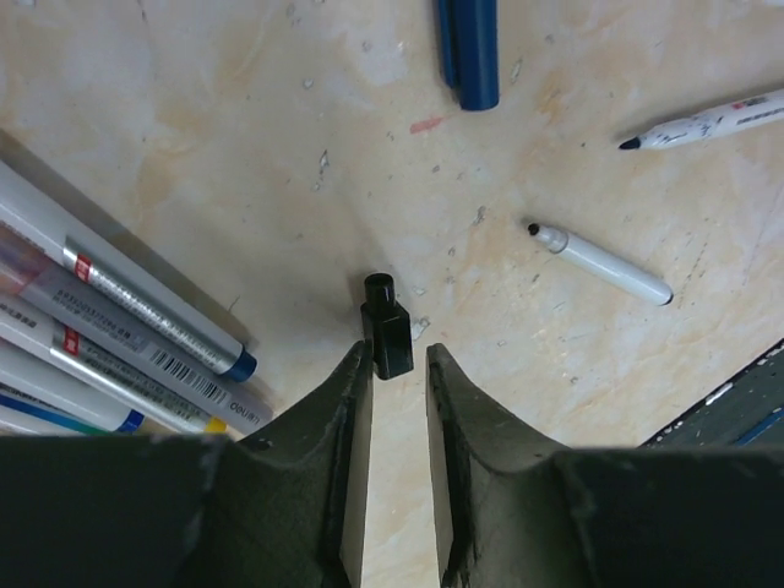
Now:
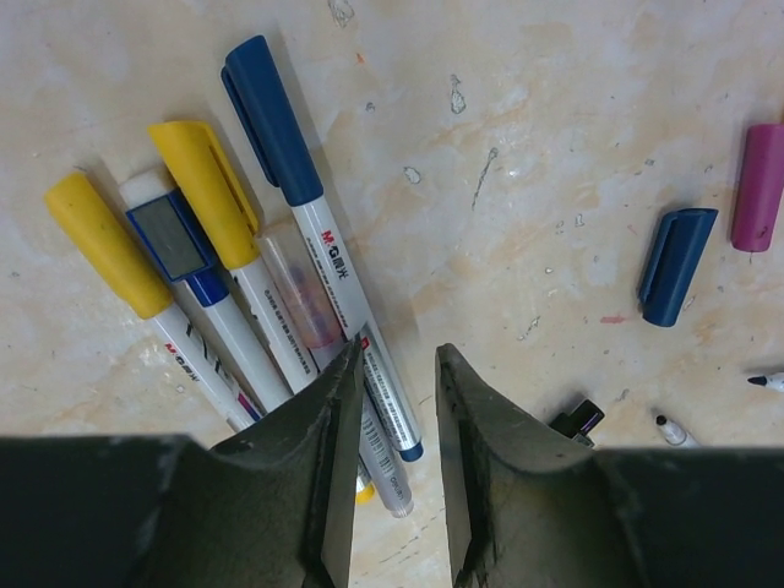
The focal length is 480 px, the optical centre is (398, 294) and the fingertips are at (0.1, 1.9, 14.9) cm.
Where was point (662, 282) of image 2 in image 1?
[462, 53]
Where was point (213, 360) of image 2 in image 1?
out of view
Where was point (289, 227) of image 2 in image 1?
out of view
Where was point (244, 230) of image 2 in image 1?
out of view
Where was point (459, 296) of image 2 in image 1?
[202, 159]
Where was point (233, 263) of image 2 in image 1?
out of view
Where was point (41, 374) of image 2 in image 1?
out of view
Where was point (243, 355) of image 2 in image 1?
out of view
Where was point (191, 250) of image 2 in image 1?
out of view
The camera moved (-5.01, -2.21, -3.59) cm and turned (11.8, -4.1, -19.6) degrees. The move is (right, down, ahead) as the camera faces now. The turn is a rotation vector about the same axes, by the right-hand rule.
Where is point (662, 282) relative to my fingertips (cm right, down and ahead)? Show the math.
Match in image 1: (462, 53)
Lens distortion: small
Corrected for the turn = (462, 53) rotated by (-11.8, 4.1, 19.6) degrees = (548, 200)
Shift in x = 548 − 662 = -114 px
Pixels from centre = 548 − 398 = 150 px
Depth = (focal length × move right − pixels from centre × move ahead) ÷ shift = (480 × (-5.01) − 150 × (-3.59)) ÷ (-114) = (-2404.8 − (-538.5)) ÷ (-114) = -1866.3 ÷ (-114) = 16.4 cm
Right of the camera = (x − centre x) × depth ÷ focal length = (662 − 398) × 16.4 ÷ 480 = 9.0 cm
Down from the camera = (y − centre y) × depth ÷ focal length = (282 − 294) × 16.4 ÷ 480 = -0.4 cm
Offset = (right, down, depth) − fingertips = (9.0, -0.4, 16.4) − (0.1, 1.9, 14.9) = (8.9, -2.3, 1.5) cm
Between the fingers? no
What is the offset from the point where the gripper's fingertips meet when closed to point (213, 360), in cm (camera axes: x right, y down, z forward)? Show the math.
Match in image 1: out of view, so can't triangulate
Estimated depth ≈ 14.7 cm
Right of the camera = (x − centre x) × depth ÷ focal length = (213 − 398) × 14.7 ÷ 480 = -5.7 cm
Down from the camera = (y − centre y) × depth ÷ focal length = (360 − 294) × 14.7 ÷ 480 = 2.0 cm
Offset = (right, down, depth) − fingertips = (-5.7, 2.0, 14.7) − (0.1, 1.9, 14.9) = (-5.8, 0.1, -0.2) cm
Between the fingers? no
